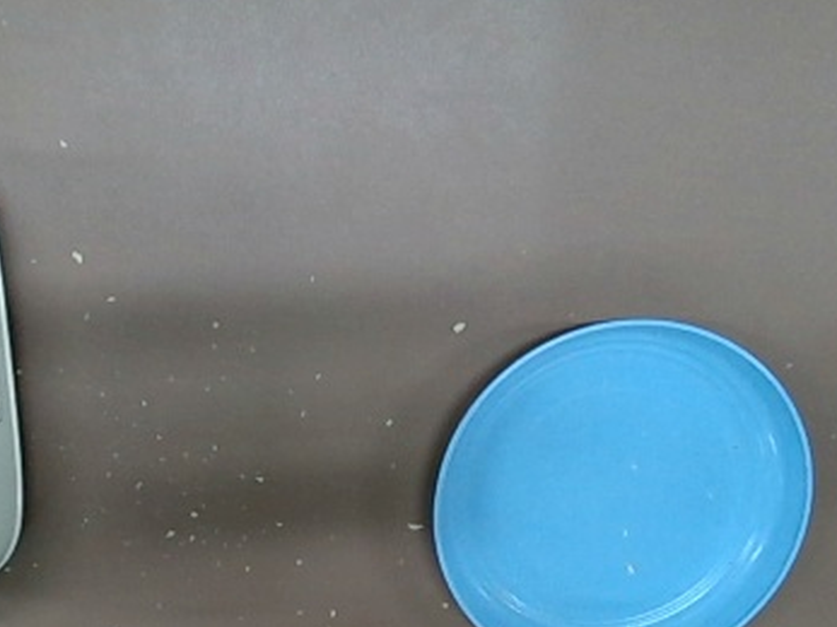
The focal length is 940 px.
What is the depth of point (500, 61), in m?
0.449
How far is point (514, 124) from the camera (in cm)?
45.7
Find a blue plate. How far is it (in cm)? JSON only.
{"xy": [623, 497], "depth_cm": 50.2}
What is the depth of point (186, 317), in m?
0.479
